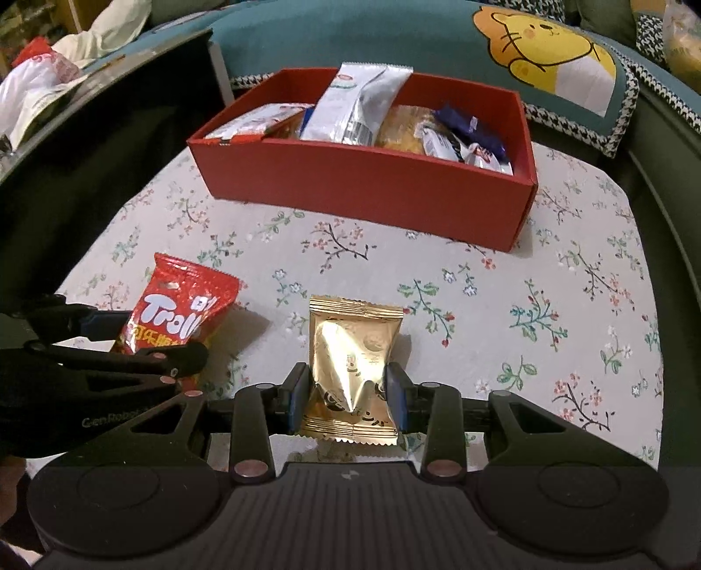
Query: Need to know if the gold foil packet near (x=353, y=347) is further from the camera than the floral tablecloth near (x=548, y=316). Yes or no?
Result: no
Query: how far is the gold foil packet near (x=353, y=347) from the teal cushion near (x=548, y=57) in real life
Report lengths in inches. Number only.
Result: 18.9
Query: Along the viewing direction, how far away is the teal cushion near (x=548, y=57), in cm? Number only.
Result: 30.4
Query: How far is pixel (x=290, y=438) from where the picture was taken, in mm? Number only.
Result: 179
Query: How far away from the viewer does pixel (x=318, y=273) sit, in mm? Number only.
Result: 242
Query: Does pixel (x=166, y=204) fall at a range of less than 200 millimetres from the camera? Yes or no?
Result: no
